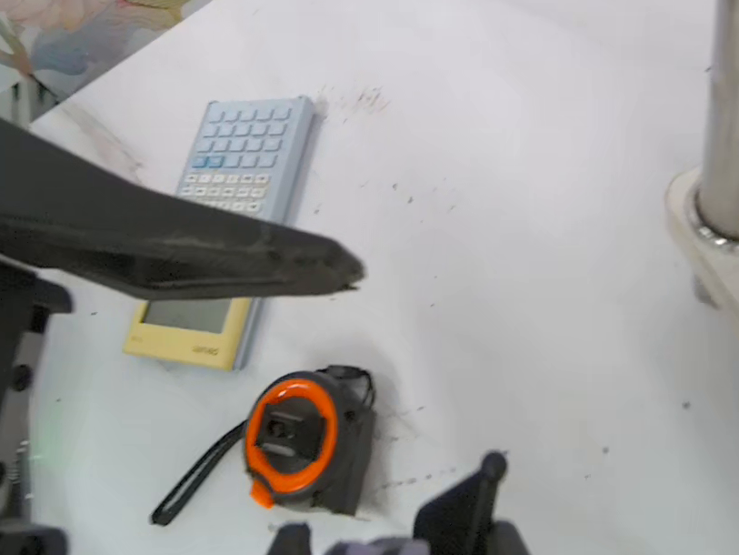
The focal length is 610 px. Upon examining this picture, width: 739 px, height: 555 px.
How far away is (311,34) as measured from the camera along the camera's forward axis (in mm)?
414

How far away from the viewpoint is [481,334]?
0.293 metres

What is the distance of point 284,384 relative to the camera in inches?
11.28

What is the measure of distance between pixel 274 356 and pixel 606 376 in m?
0.169

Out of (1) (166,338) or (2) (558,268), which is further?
(1) (166,338)

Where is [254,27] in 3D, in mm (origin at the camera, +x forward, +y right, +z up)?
(442, -86, 175)

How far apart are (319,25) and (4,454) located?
343mm

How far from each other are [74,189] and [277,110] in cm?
29.3

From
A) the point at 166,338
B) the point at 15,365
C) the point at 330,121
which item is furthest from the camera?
the point at 330,121

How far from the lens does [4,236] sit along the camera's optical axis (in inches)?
4.07

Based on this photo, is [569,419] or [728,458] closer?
[728,458]

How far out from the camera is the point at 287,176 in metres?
0.360

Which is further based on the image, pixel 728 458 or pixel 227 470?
pixel 227 470

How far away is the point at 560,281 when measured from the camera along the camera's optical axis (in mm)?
286

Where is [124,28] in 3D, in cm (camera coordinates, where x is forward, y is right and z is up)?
(53.8, -22.1, 21.1)

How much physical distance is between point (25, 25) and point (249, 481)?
42.4cm

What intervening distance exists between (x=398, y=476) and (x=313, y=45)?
0.880ft

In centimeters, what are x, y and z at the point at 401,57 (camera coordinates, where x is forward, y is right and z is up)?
(37.3, 2.0, 13.1)

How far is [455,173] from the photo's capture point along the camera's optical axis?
329 millimetres

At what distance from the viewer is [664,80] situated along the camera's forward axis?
0.298 metres

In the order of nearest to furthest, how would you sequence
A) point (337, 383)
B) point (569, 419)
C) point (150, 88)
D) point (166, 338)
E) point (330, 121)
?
point (569, 419) < point (337, 383) < point (166, 338) < point (330, 121) < point (150, 88)

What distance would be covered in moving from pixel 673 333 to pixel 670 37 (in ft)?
0.490

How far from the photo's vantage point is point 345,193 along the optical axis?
35.4 centimetres
